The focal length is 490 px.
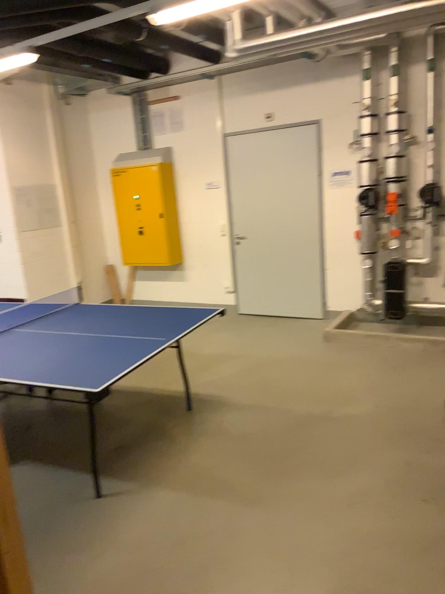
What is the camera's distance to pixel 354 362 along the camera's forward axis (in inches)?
172

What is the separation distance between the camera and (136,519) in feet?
8.26

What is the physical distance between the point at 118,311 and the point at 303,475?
6.08 feet

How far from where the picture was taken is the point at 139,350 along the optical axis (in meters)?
2.81

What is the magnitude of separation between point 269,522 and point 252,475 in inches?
16.0

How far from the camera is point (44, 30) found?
3852mm

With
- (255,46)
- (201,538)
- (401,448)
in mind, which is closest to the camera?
(201,538)

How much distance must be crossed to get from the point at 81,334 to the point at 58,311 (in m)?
0.76

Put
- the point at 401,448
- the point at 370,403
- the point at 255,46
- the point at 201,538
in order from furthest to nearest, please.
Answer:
the point at 255,46
the point at 370,403
the point at 401,448
the point at 201,538

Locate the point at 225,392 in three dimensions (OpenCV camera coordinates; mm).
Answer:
(27, 819, 3984)

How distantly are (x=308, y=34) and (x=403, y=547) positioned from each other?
3.54 m

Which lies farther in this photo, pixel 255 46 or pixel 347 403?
pixel 255 46

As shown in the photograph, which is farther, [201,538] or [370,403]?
[370,403]

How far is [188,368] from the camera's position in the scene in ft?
15.1

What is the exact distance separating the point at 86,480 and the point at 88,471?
0.27 feet

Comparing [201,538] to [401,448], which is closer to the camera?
[201,538]

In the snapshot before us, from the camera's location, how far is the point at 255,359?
183 inches

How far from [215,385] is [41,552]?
2.03 meters

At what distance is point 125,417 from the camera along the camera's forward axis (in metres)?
3.66

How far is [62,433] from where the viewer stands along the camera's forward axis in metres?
3.51

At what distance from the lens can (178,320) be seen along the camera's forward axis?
3375 mm

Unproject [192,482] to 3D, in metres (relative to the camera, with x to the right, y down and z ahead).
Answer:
(-0.16, 1.09, 2.80)

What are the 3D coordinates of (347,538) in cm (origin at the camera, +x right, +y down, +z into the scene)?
(58, 114, 228)
